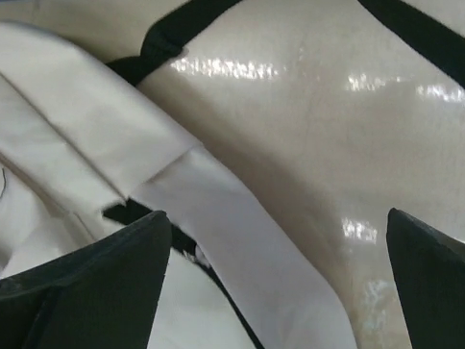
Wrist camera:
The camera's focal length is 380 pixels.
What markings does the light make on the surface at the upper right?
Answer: Bright white streaks of glare
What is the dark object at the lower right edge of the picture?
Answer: It is one of the gripper's fingers.
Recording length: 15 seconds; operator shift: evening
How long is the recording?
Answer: 15 seconds
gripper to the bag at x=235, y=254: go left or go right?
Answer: Left.
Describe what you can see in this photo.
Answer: A pale, cream-coloured fabric item with a black strip on it lies on a shiny beige surface. More black bands cross the top of the view, and bright light reflects off the surface. Two dark gripper fingers show at the lower left and lower right.
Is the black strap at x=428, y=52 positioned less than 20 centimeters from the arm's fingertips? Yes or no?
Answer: Yes.
